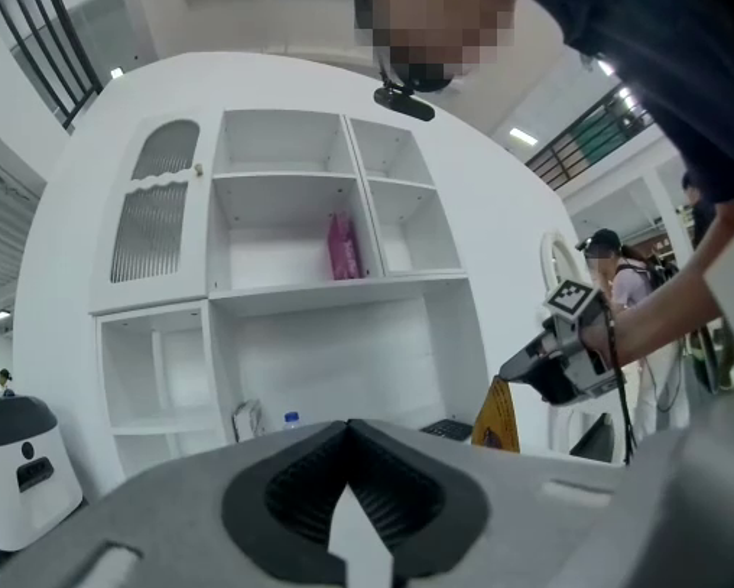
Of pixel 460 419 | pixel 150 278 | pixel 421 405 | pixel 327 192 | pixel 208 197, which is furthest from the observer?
pixel 421 405

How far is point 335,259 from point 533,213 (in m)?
1.584

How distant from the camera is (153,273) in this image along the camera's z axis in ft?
1.122

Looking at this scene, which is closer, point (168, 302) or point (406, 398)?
point (168, 302)

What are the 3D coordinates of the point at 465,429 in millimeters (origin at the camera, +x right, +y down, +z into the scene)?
(339, 444, 617)

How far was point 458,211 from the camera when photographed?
3.466 feet

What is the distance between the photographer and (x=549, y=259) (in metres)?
1.211

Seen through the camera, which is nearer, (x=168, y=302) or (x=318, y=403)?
(x=168, y=302)

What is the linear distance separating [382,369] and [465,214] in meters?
0.881

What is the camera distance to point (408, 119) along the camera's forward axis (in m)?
1.188

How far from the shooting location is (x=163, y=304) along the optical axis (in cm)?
34.0

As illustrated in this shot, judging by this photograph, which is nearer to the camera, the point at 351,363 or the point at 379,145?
the point at 351,363

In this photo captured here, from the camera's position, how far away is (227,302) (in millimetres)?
437

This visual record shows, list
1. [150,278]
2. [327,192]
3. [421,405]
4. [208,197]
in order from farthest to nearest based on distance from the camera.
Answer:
1. [421,405]
2. [327,192]
3. [208,197]
4. [150,278]

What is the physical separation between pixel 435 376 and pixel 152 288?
930 mm

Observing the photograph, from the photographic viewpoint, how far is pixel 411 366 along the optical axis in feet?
2.612

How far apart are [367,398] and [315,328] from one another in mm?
308

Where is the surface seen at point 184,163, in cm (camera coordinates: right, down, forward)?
(-46.9, -36.0, 42.6)

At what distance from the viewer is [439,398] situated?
0.794m

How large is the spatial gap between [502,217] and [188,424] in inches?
64.16

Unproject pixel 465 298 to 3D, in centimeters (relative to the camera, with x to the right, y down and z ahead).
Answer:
(31.5, 1.0, 66.9)

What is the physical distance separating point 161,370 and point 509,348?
141.3 cm

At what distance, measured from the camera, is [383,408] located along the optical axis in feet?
2.361
